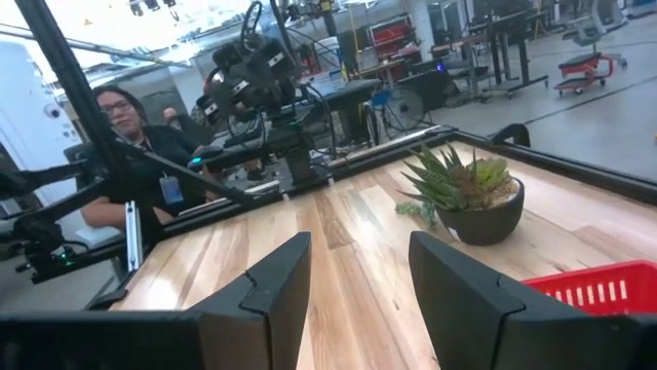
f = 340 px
(1) The red basket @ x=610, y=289 - right of the hand or not?
Solution: Yes.
(2) What's the straight-line gap from fingertip to the potted plant? Reply in plain English.
Solution: About 30.5 centimetres.
(3) In the wrist-mounted camera's frame, is an up or a down shift needed to point at the red basket? Reply in plain English.
Solution: Down.
(4) With 16 centimetres more along my pointing direction, would I still be short of the red basket?
Solution: No.
